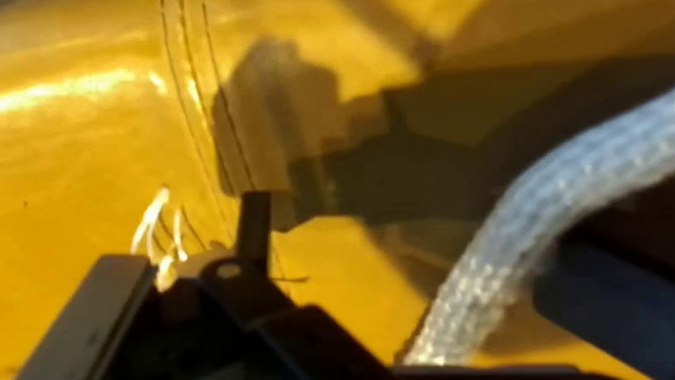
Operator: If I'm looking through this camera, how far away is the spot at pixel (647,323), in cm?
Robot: ~12.9 centimetres.
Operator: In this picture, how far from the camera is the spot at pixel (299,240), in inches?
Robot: ~7.2 inches.
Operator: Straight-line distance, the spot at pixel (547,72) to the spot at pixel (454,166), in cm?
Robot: ~3.2 centimetres.
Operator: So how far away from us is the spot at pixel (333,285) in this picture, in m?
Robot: ~0.189 metres.
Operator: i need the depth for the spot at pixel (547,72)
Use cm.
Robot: ~14.5 centimetres.
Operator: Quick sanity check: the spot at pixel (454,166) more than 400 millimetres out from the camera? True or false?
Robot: False.
